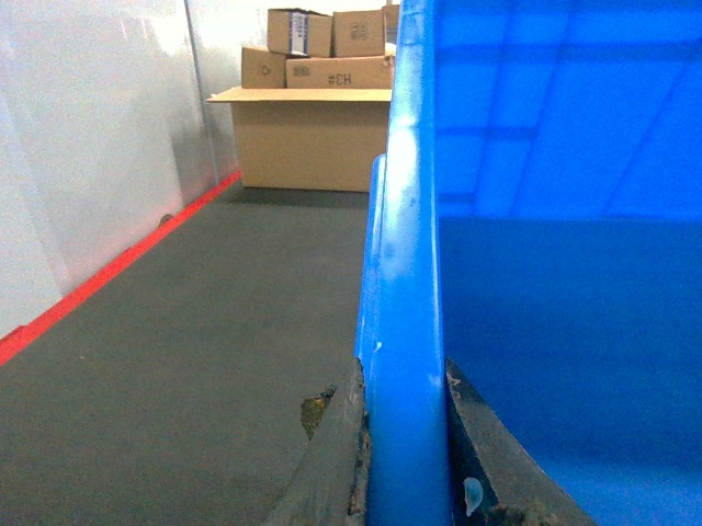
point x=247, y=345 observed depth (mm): 595
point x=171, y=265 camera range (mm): 816
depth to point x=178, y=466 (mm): 423
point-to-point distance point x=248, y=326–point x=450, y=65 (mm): 491
